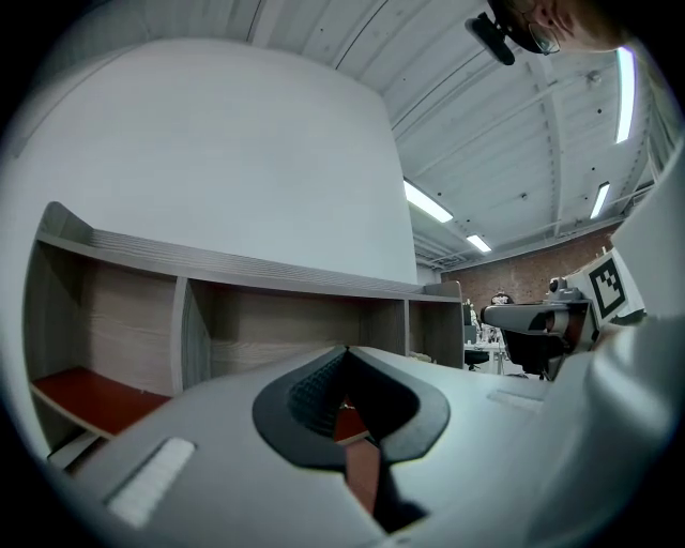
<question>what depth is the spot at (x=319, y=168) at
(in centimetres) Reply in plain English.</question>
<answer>The spot at (x=319, y=168) appears at a camera distance of 40.9cm.</answer>
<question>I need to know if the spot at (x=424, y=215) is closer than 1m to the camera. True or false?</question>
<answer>False</answer>
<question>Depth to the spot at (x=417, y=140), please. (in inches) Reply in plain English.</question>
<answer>In this image, the depth of the spot at (x=417, y=140) is roughly 52.4in.</answer>
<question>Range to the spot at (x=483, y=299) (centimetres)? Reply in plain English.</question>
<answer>The distance between the lens and the spot at (x=483, y=299) is 350.3cm.</answer>
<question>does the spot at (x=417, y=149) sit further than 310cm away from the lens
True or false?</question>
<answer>False</answer>
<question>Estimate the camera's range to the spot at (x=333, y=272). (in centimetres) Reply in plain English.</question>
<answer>Relative to the camera, the spot at (x=333, y=272) sits at a depth of 34.8cm.</answer>
